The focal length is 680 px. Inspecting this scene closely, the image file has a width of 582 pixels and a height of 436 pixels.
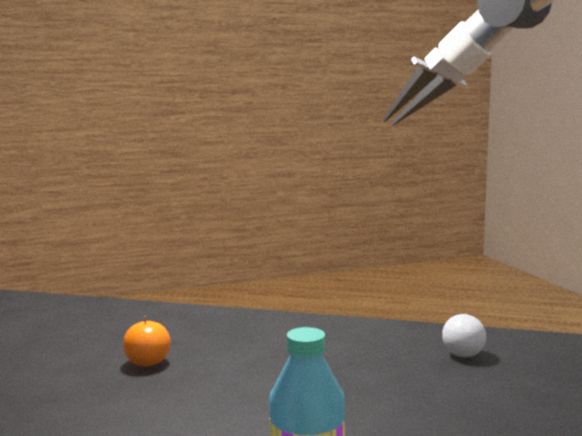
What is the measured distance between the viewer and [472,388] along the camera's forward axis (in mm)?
823

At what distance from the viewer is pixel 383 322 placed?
1.048 metres

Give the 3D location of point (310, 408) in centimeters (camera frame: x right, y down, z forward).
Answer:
(1.5, 14.6, 52.0)

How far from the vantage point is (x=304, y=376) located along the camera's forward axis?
0.526m

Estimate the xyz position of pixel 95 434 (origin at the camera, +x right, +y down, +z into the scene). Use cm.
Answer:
(-21.1, 23.4, 73.1)

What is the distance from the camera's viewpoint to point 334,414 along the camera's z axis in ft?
1.733

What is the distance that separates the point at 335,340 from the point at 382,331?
78 millimetres

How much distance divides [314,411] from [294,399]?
0.018m

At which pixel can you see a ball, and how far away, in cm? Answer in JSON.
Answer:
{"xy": [464, 336], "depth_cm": 88.7}

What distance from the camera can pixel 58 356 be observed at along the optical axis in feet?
3.078

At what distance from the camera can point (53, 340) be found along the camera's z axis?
0.998m

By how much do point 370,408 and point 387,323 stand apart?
0.278m

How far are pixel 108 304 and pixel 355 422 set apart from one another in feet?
1.849

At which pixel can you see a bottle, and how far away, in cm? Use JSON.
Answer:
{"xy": [307, 390], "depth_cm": 52.3}

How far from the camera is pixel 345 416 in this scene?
2.498 feet

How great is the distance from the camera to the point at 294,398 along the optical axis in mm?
524
